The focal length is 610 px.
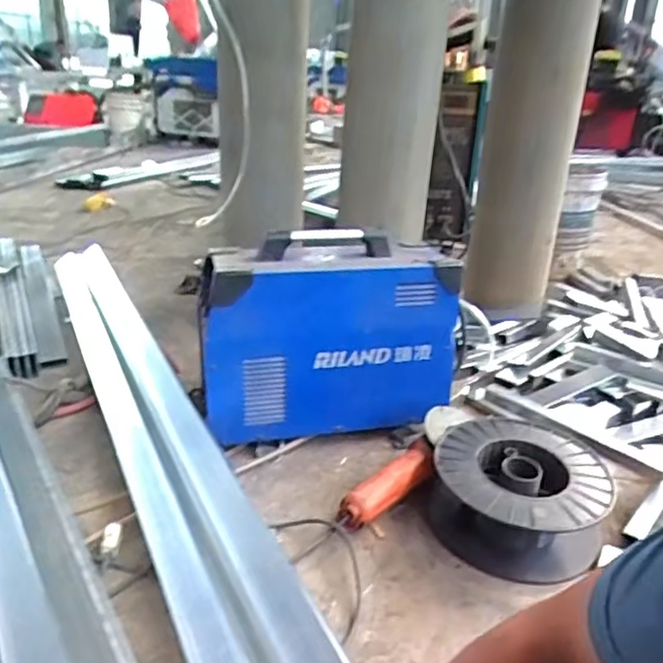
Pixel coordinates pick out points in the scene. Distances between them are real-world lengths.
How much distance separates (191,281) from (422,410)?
109.9 cm

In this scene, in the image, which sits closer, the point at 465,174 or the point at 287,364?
the point at 287,364

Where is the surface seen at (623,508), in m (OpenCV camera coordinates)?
(0.515, 0.313, 1.075)

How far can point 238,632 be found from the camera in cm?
67.7

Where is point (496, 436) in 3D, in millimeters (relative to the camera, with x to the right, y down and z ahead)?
(276, 176, 1022)

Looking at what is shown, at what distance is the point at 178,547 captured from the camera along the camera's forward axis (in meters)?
0.816

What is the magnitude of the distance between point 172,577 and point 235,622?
13.9 cm

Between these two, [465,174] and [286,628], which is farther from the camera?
[465,174]

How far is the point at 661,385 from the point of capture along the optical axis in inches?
53.14

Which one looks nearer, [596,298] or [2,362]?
[2,362]

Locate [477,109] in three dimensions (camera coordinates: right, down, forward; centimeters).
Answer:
(53.1, -80.5, 221.2)

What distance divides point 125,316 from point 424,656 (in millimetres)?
1031

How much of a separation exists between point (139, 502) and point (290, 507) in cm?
23.4

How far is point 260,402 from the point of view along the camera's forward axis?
1086 mm

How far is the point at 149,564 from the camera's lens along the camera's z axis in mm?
841

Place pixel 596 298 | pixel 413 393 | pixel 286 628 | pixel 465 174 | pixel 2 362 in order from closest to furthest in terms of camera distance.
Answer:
pixel 286 628 < pixel 413 393 < pixel 2 362 < pixel 596 298 < pixel 465 174

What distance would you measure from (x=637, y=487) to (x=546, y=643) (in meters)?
0.820

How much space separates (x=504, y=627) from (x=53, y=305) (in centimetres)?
169.6

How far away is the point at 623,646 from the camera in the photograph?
344 millimetres

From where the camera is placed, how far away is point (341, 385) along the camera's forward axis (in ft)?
3.700

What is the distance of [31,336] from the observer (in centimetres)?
161.6

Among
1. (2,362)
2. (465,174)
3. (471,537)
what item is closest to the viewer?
(471,537)

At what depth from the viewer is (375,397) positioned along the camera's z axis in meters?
1.153
